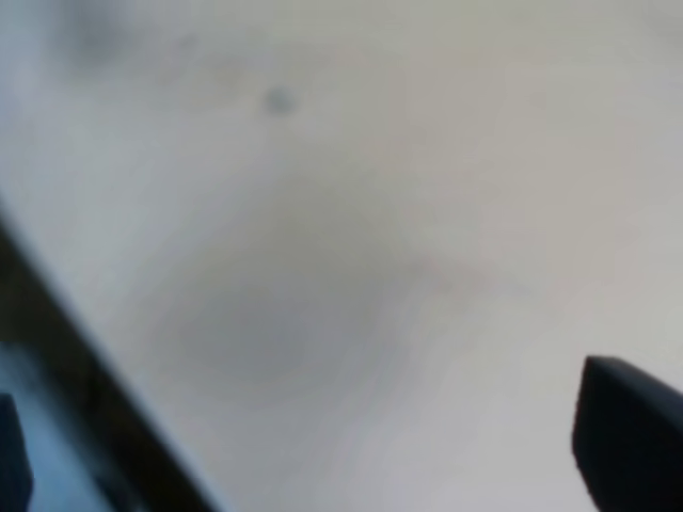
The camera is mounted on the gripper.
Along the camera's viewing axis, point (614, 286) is 41.1 cm out.
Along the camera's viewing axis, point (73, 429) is 37.1 cm out.
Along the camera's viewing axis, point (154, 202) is 43.5 cm out.
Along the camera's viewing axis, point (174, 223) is 42.8 cm out.
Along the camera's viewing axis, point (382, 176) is 44.5 cm out.
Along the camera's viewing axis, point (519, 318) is 40.2 cm out.
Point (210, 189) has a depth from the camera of 43.9 cm.
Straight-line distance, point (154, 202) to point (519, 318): 24.7 cm.
